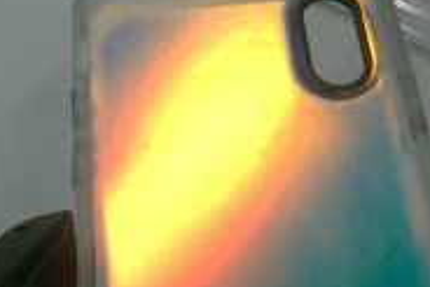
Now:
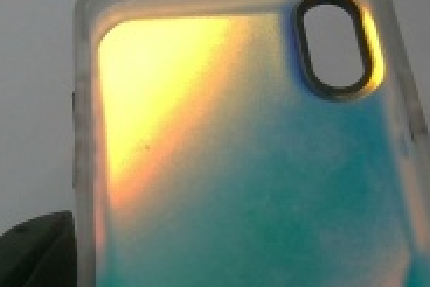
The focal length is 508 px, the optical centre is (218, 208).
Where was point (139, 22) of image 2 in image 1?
moved
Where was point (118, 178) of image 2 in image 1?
moved
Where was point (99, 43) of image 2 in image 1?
moved
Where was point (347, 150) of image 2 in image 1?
moved
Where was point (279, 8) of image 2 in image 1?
moved
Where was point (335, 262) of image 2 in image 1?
moved
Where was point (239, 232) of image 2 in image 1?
moved
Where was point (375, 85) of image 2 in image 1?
moved
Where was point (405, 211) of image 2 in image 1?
moved
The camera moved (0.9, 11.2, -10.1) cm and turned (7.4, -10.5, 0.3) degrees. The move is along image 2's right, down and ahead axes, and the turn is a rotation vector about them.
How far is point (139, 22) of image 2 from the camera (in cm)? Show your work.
In image 1: it moved, so can't triangulate
Depth ≈ 10.5 cm
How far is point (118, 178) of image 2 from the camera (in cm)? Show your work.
In image 1: it moved, so can't triangulate
Depth ≈ 9.2 cm
